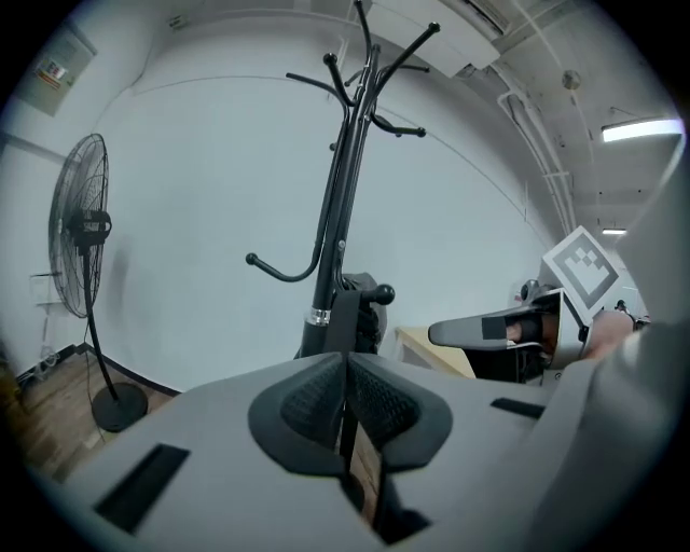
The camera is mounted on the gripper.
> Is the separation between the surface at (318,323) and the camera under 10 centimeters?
no
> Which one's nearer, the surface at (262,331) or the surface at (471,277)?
For the surface at (262,331) versus the surface at (471,277), closer to the camera is the surface at (262,331).
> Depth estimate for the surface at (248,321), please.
Along the camera's viewing axis, the surface at (248,321) is 71.1 centimeters out.
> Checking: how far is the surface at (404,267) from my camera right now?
The z-distance from the camera to the surface at (404,267) is 97.1 centimeters.
